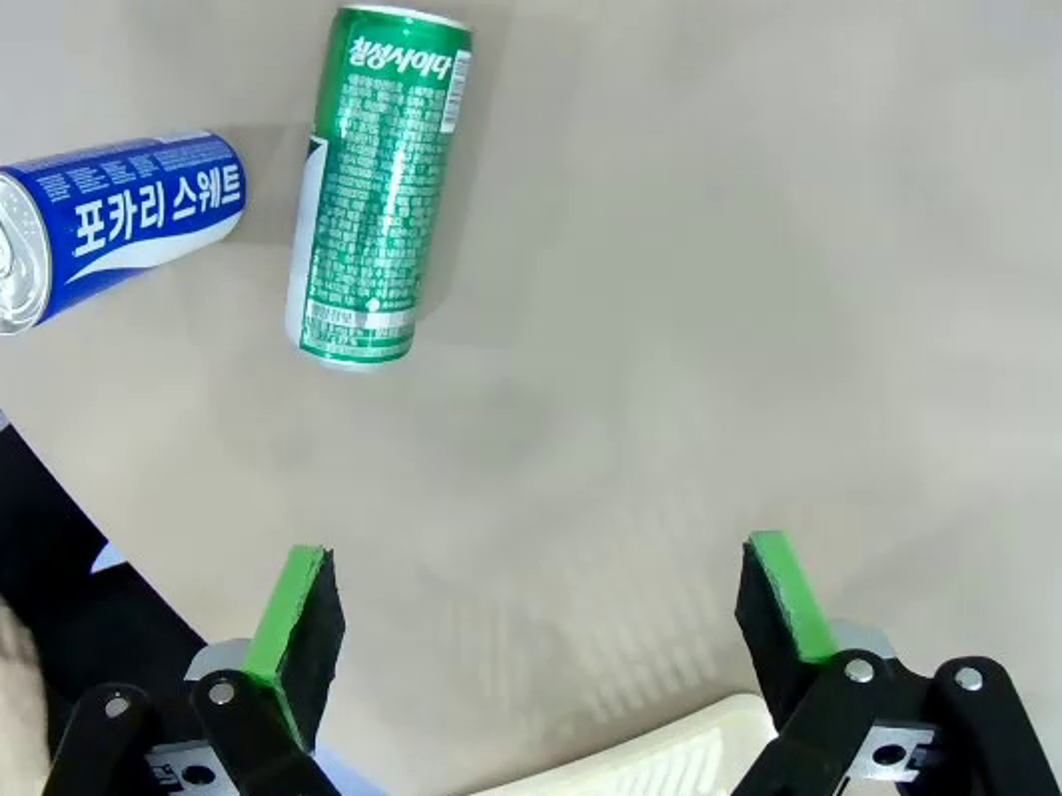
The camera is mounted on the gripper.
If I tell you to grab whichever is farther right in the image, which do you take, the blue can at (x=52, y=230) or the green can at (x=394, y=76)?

the green can

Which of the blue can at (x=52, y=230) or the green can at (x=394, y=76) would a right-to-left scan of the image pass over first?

the green can

